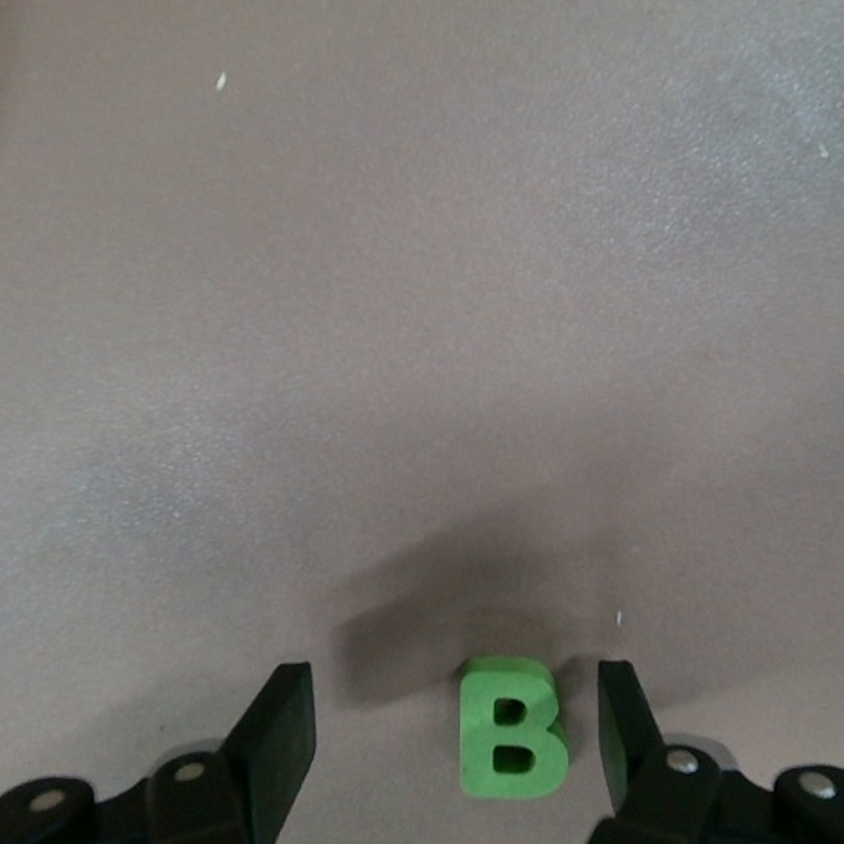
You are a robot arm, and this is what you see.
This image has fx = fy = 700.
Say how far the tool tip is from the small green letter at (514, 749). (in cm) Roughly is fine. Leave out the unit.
2
